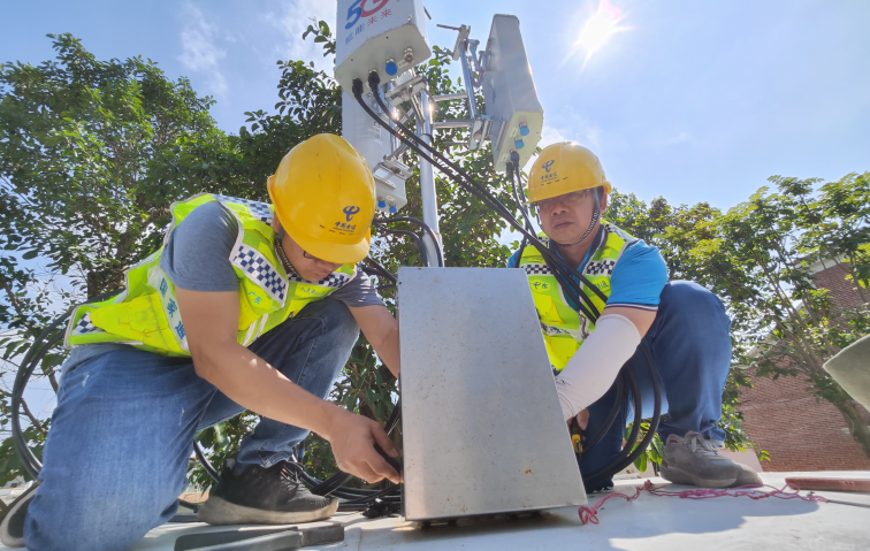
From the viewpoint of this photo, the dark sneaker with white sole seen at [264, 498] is forty-seven inches away.
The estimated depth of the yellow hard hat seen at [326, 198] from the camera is forty-three inches.
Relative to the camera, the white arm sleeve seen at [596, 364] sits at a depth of forty-four inches.
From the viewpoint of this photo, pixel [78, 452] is thirty-eight inches away.
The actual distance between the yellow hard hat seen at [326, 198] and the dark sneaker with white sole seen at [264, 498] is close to twenty-eight inches.
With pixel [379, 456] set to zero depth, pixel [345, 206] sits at seven inches.
